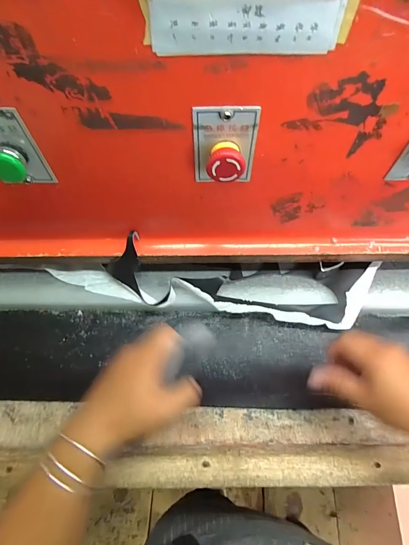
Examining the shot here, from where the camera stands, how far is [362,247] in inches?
18.14

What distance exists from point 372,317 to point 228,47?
17.59 inches

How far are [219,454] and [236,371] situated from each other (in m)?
0.12

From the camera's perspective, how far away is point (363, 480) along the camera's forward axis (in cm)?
36.2

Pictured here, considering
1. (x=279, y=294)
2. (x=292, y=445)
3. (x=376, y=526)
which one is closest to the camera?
(x=292, y=445)

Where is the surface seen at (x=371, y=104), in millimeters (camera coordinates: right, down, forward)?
(145, -147, 274)

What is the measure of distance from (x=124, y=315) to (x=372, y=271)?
403 mm

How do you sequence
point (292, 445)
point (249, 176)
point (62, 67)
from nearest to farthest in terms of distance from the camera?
point (62, 67)
point (249, 176)
point (292, 445)

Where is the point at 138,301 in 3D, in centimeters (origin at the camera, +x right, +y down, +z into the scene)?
(-10.0, 4.4, 47.5)

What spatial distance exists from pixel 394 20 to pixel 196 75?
14.2 centimetres

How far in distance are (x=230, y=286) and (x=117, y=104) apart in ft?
0.98

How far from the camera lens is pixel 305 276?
0.50 meters

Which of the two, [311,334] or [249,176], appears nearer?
[249,176]

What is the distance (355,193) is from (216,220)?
0.17 metres

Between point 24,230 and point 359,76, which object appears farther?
point 24,230

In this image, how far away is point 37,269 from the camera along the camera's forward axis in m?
0.49

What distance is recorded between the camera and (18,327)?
1.653ft

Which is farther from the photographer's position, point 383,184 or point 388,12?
point 383,184

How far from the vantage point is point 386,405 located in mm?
305

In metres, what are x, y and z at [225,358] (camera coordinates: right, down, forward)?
(0.032, 0.129, 0.476)

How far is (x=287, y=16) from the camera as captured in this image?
8.44 inches

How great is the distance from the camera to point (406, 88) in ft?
0.86

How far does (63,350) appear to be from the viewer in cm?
47.8
